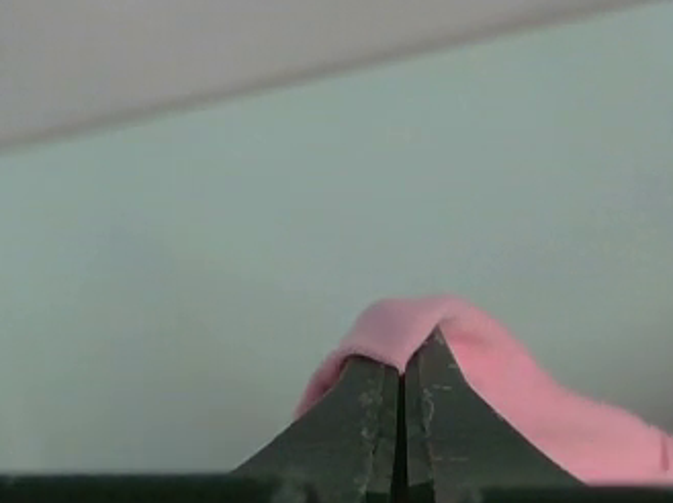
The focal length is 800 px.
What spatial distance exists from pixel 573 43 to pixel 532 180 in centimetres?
16.1

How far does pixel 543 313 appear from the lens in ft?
1.696

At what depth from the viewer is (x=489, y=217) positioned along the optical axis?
547mm

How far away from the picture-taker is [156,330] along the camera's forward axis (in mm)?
455

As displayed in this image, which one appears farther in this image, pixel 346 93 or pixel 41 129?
pixel 346 93

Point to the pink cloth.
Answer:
(457, 344)

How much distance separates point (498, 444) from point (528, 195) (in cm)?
49.4

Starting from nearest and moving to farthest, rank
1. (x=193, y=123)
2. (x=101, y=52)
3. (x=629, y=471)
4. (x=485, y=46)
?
(x=629, y=471), (x=101, y=52), (x=193, y=123), (x=485, y=46)

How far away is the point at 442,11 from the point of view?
1.810 ft

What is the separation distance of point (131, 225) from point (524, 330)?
0.819 ft

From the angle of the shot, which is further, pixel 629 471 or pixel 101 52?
pixel 101 52

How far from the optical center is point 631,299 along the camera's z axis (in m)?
0.537

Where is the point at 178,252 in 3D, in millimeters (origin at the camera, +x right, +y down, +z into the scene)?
(-93, 0, 481)

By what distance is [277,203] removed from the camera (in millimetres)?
514

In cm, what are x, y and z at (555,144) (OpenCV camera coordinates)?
(16.5, -8.3, 59.6)

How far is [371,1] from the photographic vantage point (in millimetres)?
504

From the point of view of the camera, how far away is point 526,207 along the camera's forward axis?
0.559 meters

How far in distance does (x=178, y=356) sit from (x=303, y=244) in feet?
0.344
